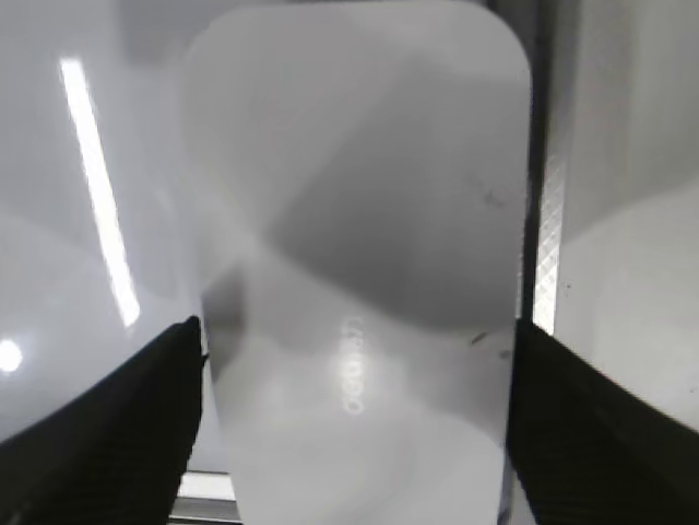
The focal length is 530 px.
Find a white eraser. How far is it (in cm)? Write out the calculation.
Pixel: (360, 252)
Edges: (201, 262), (521, 262)
Apparent span = 521 - 201 = 320 px
Physical span ≈ 5.9 cm
Depth = focal length · physical span / apparent span = 530 · 5.9 / 320 = 9.8 cm
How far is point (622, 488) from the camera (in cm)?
7.0
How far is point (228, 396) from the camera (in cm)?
11.3
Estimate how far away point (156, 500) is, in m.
0.096
